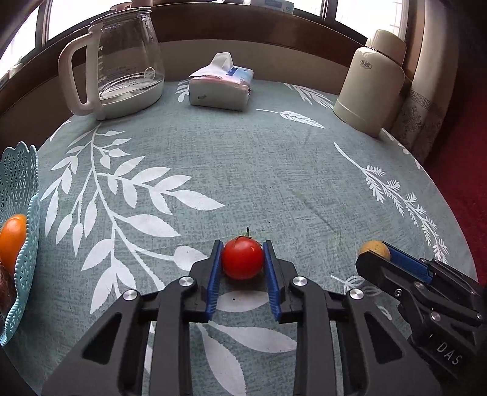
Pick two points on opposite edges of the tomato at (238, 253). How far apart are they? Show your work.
Physical span ≈ 2.8 cm
Opposite edges: (229, 240), (255, 276)
Span in the image = √((255 − 229)² + (276 − 240)²) = 44 px
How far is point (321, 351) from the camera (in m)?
0.04
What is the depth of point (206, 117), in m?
0.24
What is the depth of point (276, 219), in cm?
15.2
